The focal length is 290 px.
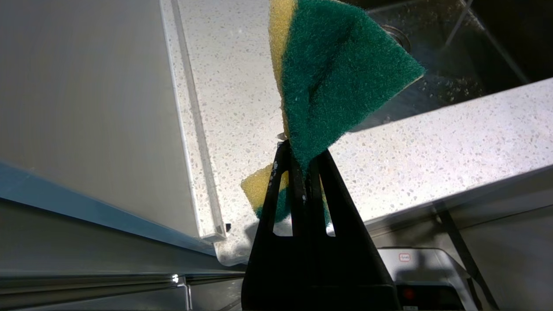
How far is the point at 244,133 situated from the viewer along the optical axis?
34.7 cm

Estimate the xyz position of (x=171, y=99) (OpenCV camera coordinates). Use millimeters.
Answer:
(-107, -57, 294)

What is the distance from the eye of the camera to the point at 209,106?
0.36 m

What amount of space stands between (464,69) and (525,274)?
576 mm

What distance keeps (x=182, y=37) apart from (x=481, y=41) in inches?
25.37

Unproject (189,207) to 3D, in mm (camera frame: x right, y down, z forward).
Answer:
(-77, 46, 255)

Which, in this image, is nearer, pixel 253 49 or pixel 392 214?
pixel 392 214

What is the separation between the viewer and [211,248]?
28.5cm

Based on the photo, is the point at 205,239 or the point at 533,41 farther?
the point at 533,41

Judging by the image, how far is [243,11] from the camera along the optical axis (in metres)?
0.43

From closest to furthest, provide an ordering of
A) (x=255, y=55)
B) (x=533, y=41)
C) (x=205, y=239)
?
(x=205, y=239), (x=255, y=55), (x=533, y=41)

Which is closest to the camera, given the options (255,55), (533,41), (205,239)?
(205,239)

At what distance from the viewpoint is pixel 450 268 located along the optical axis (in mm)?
801

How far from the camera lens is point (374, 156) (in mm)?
323

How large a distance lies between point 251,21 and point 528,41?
54.9 centimetres

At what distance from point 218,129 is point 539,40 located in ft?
2.05

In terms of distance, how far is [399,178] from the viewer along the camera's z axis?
1.013ft

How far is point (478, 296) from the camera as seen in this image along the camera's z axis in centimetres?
75.9

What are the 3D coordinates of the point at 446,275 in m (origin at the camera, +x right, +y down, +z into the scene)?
(0.474, 0.335, 0.794)

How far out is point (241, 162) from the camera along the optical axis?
0.33 m

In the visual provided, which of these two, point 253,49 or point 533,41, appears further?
point 533,41

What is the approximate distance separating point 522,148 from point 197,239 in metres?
0.37

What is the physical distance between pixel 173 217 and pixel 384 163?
0.23 meters
